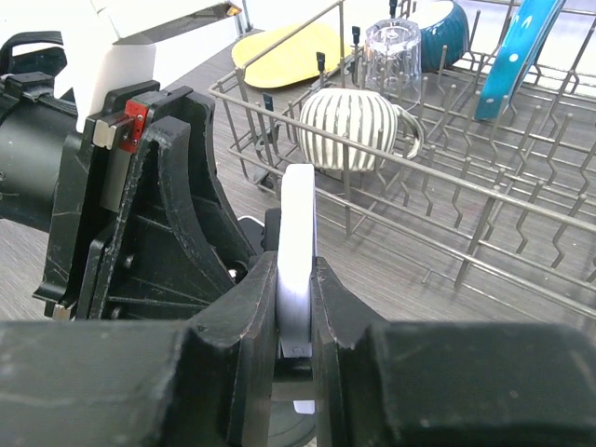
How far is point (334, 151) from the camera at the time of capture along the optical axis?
346 millimetres

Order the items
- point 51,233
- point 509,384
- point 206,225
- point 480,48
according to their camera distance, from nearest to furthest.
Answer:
point 509,384, point 51,233, point 206,225, point 480,48

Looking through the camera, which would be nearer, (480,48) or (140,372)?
(140,372)

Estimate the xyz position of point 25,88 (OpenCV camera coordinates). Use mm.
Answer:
(-112, -55, 147)

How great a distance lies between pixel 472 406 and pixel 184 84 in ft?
2.40

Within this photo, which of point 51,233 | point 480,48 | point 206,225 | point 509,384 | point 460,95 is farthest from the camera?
point 480,48

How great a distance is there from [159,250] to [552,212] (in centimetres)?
21.1

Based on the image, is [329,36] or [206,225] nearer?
[206,225]

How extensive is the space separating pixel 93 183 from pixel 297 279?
83 mm

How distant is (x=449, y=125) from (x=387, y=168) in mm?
114

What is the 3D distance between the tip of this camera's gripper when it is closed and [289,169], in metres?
0.04

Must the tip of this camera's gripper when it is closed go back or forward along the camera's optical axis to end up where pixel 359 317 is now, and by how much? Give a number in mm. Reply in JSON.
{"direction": "back", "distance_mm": 66}

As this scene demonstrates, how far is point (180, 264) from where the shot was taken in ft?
0.50

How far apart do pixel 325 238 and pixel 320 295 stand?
314mm

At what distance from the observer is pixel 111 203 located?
148mm

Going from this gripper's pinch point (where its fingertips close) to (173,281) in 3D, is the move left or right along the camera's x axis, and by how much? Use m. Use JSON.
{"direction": "left", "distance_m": 0.051}

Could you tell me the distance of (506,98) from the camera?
0.38 metres

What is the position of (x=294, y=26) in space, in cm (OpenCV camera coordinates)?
(-0.9, -38.8, 71.6)

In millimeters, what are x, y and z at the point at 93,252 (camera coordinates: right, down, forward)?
(-78, 11, 137)

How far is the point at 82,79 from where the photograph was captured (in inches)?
4.64

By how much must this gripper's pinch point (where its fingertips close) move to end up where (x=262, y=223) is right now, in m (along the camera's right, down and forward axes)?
(-0.040, -0.017, 0.275)

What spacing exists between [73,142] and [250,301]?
0.278 feet

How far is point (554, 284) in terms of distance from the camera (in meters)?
0.35

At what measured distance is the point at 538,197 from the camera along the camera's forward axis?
1.336ft

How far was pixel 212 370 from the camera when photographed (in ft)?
0.15

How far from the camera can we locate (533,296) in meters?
0.34

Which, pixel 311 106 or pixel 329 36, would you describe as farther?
pixel 329 36
